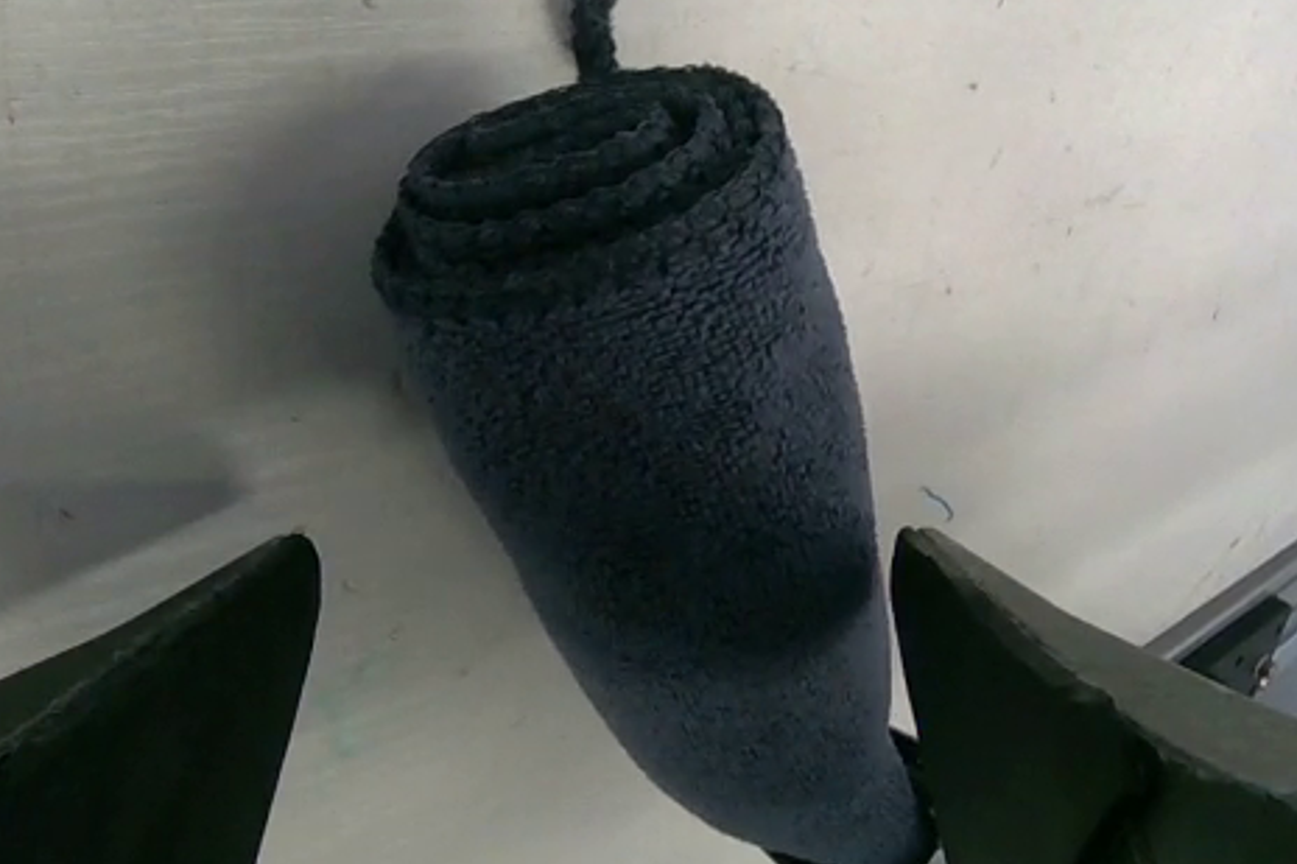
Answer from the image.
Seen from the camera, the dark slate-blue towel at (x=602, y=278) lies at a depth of 11.2 cm.
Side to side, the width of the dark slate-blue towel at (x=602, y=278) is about 4.8 cm.
